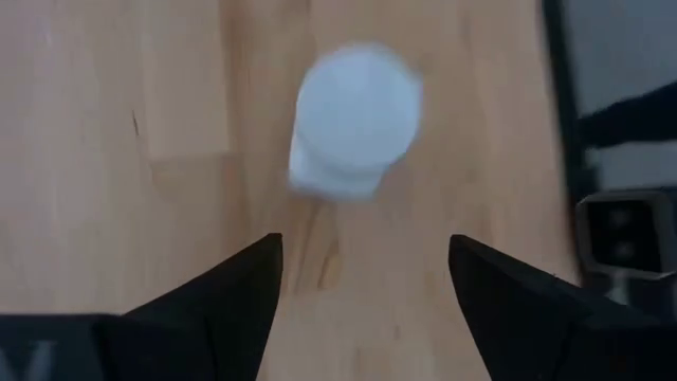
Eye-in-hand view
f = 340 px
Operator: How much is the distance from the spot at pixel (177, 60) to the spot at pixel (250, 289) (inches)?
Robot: 6.1 in.
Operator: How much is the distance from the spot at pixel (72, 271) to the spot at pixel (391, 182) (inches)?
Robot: 6.7 in.
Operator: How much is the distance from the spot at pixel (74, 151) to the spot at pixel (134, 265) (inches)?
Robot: 2.5 in.
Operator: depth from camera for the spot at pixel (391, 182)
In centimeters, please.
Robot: 19.8 cm.
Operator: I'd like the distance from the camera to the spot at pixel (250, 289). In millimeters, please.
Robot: 76 mm.
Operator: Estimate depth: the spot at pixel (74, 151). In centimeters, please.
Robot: 16.9 cm.
